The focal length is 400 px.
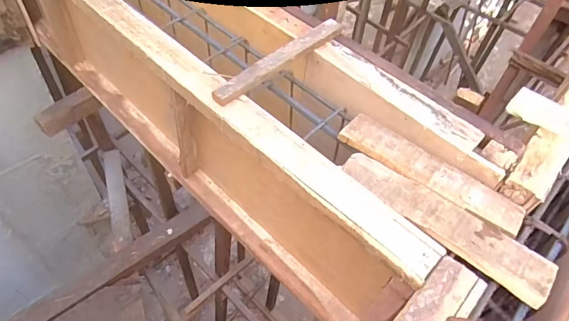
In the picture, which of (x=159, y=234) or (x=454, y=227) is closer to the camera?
(x=454, y=227)

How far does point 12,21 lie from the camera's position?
1.280 m

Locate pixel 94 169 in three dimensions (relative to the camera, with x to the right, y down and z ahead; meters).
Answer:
(-1.160, 0.053, 2.416)

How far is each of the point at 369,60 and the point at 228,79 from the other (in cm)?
29.4

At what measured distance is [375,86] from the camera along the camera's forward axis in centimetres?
77.1

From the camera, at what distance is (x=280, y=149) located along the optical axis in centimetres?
67.0

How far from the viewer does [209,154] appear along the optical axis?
0.964m

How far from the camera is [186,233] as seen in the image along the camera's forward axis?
196.4 cm

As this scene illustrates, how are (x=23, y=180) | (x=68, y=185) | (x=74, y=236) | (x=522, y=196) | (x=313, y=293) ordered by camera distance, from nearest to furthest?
(x=522, y=196) < (x=313, y=293) < (x=23, y=180) < (x=68, y=185) < (x=74, y=236)

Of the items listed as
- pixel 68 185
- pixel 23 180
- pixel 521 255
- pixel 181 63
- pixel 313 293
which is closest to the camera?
pixel 521 255

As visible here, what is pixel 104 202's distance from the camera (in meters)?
2.137

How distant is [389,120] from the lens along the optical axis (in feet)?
2.520

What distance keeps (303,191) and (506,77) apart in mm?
1444

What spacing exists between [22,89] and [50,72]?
0.907 m

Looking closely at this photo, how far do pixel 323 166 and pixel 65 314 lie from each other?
1.517 meters

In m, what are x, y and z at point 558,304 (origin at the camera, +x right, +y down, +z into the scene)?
(0.388, 0.203, 0.559)

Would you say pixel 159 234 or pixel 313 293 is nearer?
pixel 313 293

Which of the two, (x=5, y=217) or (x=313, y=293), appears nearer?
(x=313, y=293)

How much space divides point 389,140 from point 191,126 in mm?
456

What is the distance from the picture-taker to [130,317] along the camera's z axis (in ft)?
5.736

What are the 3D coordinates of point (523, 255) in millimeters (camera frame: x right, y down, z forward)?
(352, 140, 583)

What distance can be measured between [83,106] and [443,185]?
43.16 inches

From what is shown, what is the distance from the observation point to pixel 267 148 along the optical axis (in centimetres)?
66.8
